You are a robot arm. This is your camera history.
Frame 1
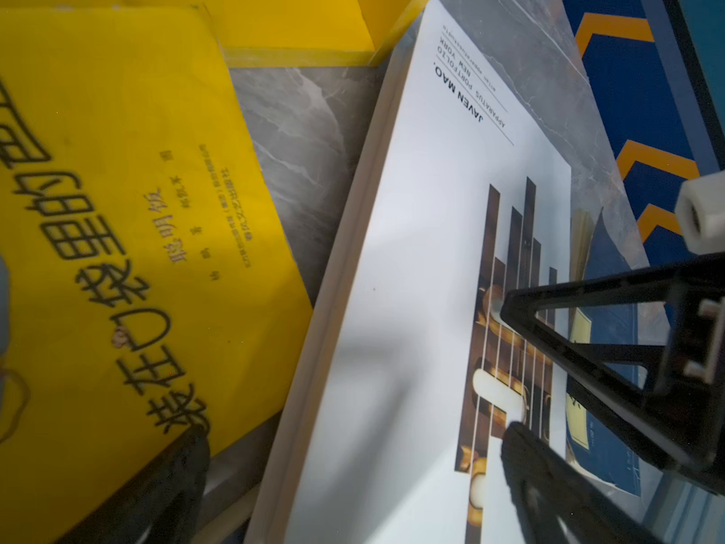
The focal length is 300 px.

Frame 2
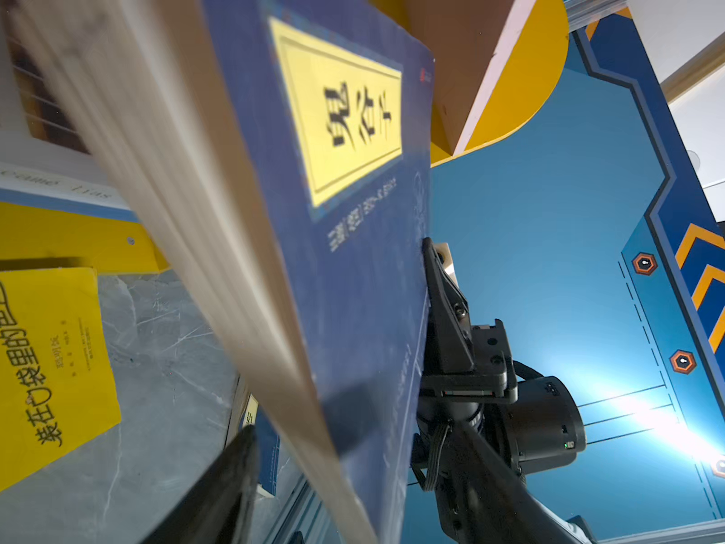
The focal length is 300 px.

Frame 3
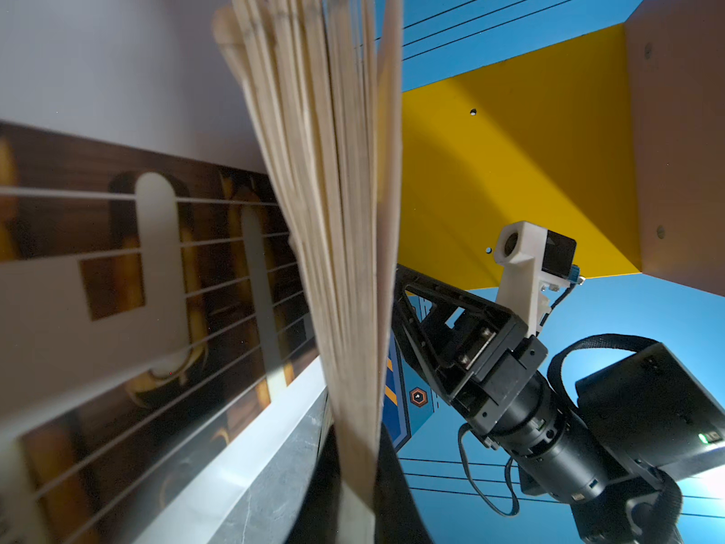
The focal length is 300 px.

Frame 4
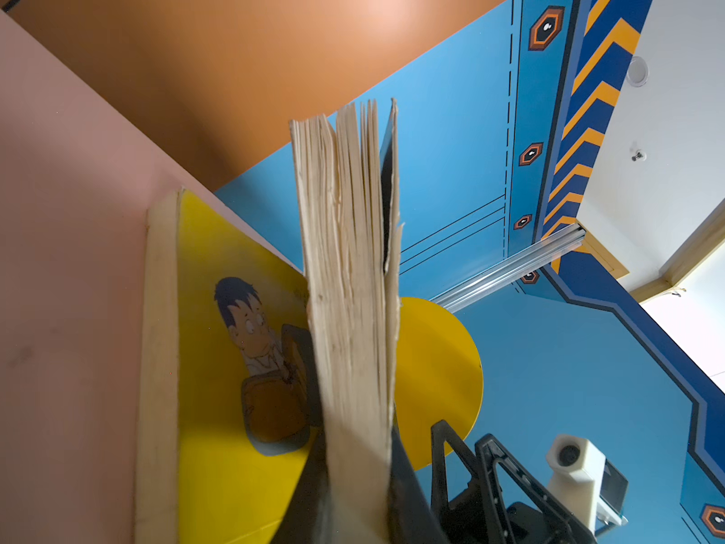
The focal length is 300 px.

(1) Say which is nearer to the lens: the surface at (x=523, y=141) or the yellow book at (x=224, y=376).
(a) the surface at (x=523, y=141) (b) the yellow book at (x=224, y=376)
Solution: b
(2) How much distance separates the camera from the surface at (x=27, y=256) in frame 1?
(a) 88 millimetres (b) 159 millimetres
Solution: a
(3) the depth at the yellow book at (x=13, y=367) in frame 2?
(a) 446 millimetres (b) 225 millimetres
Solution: b
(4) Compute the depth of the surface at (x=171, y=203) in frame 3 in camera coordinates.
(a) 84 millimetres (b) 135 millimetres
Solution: a
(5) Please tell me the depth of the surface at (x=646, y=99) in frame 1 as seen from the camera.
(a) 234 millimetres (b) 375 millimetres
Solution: b
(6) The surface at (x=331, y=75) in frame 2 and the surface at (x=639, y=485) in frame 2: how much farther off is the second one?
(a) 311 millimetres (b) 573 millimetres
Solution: b
